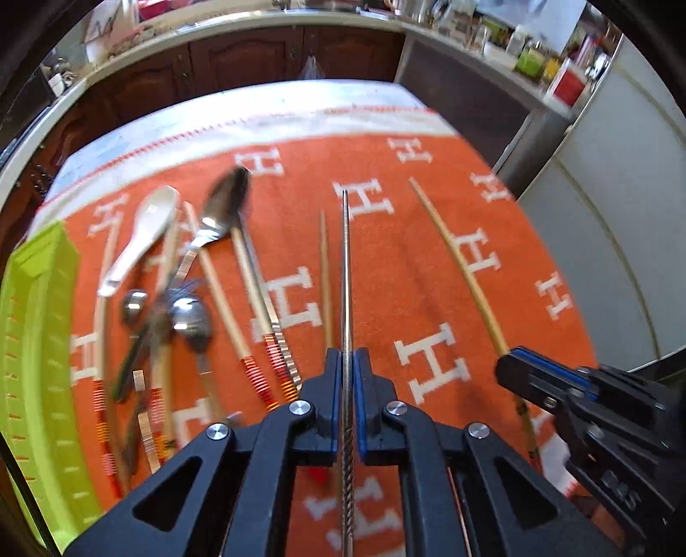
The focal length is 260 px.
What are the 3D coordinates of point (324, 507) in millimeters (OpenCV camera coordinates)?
(-11, 131, 120)

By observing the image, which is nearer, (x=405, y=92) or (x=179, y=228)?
(x=179, y=228)

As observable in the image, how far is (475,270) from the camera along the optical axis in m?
0.21

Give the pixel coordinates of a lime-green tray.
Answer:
(34, 342)

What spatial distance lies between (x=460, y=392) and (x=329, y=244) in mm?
145

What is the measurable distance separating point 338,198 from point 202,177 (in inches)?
5.39

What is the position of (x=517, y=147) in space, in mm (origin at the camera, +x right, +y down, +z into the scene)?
(437, -358, 475)

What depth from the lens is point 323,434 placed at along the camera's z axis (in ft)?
0.24

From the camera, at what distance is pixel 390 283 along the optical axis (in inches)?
7.50

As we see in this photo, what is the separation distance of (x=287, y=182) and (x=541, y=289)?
27.0 cm

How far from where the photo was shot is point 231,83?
0.59m

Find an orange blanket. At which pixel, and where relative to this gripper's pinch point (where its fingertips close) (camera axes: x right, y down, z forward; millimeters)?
[428,265], offset (70, -55, 72)

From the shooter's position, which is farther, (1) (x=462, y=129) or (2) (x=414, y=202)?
(1) (x=462, y=129)

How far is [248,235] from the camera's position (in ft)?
0.62

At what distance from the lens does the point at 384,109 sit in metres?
0.31

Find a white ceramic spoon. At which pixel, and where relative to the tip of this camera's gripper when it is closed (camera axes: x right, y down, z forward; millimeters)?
(141, 231), offset (-168, -85, 41)

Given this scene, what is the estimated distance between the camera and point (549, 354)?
0.18 m

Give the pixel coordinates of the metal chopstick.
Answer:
(345, 274)

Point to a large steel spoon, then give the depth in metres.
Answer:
[225, 201], 0.183 metres

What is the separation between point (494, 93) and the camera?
453mm

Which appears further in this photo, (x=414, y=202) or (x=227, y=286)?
(x=414, y=202)

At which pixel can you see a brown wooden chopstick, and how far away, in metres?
[324, 274], 0.187 metres

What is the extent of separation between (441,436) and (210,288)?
0.543 ft
